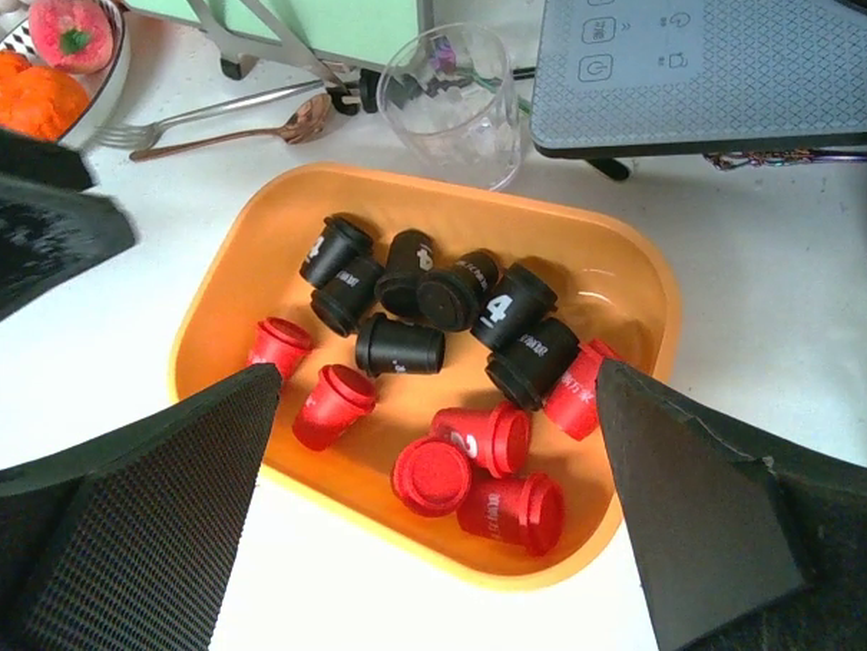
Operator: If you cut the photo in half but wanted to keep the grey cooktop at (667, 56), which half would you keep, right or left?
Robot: right
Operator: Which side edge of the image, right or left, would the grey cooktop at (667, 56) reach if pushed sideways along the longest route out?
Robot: left
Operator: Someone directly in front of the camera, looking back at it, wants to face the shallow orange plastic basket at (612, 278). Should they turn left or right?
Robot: left
